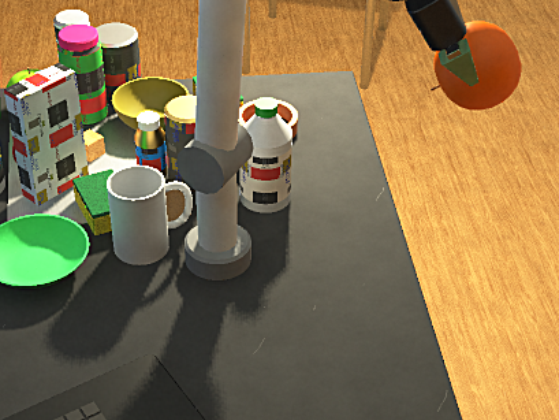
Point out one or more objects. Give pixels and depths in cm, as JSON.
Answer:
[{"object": "jar", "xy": [89, 69], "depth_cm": 149.6}, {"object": "bowl", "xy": [33, 251], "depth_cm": 132.5}]

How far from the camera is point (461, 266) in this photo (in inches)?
101.10

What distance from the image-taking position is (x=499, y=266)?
2.570 meters

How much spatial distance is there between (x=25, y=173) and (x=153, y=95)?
0.287 m

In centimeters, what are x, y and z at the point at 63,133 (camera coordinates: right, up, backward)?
(-29.2, 10.4, -137.9)

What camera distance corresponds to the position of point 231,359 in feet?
3.900

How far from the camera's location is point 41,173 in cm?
137.9

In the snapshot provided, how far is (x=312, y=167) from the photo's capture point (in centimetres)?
148.5

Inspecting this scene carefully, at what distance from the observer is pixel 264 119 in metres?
1.333

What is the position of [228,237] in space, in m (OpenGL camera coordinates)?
(-0.063, -0.034, -1.273)

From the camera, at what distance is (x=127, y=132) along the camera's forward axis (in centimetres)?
154.7

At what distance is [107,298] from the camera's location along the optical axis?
1.263 meters
